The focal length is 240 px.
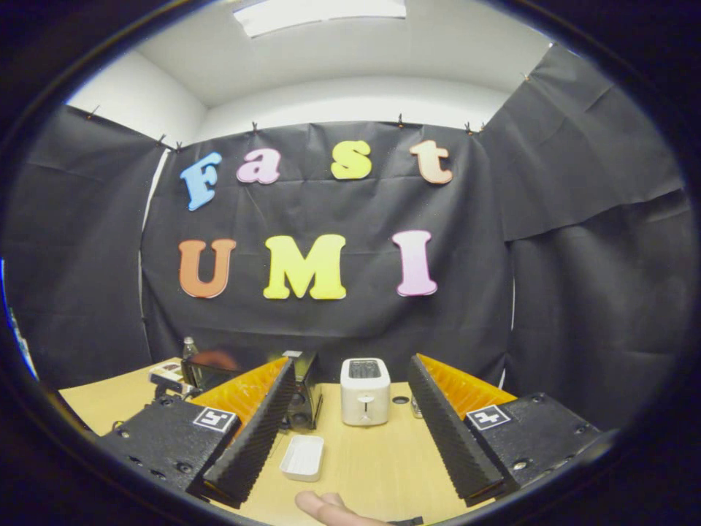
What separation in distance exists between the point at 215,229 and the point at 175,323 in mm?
561

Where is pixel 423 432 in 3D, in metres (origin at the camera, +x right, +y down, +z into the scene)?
(0.184, 0.466, 0.409)

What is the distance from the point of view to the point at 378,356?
0.87 meters

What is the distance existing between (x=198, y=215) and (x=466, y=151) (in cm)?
142.9

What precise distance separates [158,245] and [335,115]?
136.0cm

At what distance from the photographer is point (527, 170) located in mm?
708

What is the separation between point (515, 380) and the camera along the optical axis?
2.368ft

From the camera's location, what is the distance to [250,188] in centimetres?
100.3

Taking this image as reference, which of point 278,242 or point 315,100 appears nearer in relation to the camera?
point 278,242

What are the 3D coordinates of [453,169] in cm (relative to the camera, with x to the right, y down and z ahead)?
(51.2, -52.9, 100.5)

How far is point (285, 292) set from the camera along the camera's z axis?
3.044 ft

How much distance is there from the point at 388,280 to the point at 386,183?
0.49 m

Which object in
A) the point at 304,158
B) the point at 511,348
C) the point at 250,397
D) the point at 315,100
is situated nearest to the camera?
the point at 250,397

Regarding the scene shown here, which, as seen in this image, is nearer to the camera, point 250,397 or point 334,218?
point 250,397

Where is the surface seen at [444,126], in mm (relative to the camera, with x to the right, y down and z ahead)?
(577, -947, 1122)

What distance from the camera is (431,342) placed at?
880mm

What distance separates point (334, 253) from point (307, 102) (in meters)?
1.34

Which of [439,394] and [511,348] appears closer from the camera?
[439,394]

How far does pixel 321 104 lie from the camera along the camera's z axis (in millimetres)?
1282

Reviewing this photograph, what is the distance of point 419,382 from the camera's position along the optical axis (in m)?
0.12

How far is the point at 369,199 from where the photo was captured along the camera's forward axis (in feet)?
3.27

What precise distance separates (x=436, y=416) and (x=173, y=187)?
1.49 meters

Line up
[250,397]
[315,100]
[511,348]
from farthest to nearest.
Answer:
[315,100] > [511,348] > [250,397]
